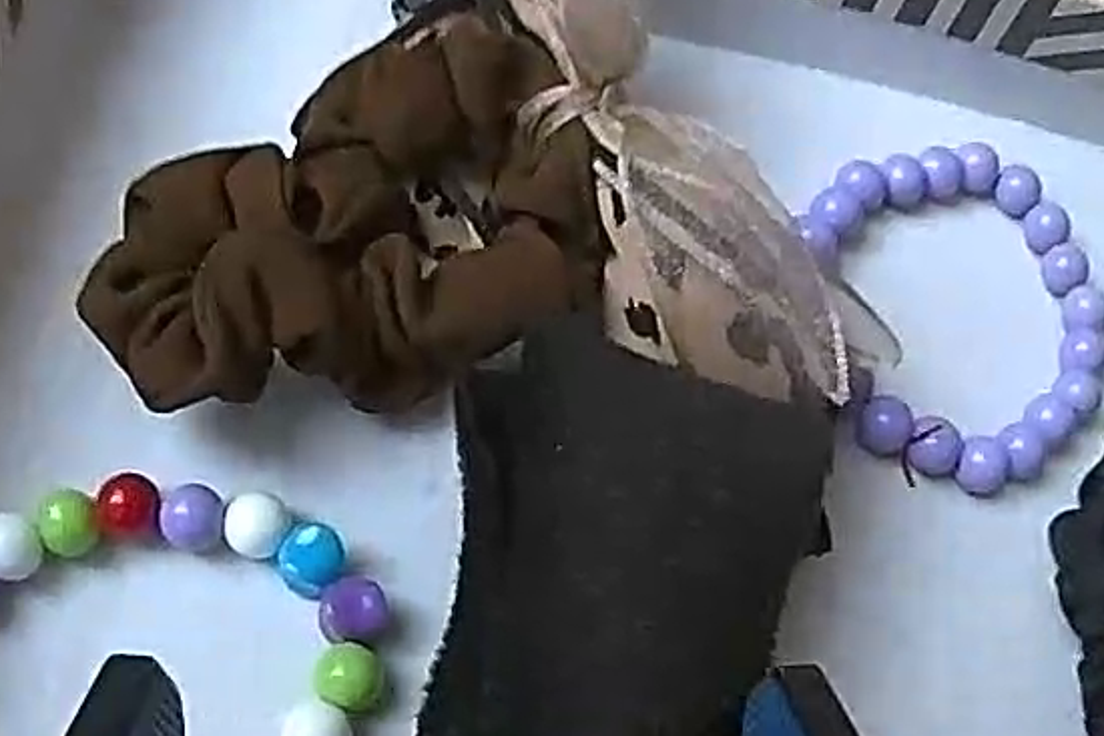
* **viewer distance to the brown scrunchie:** 16.7 cm.
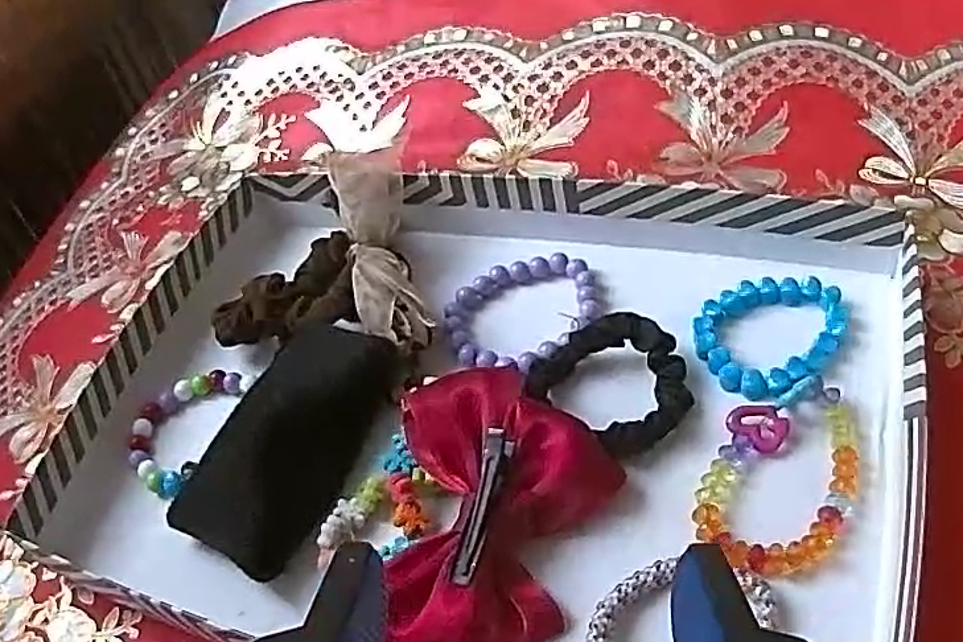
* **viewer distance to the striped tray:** 36.1 cm.
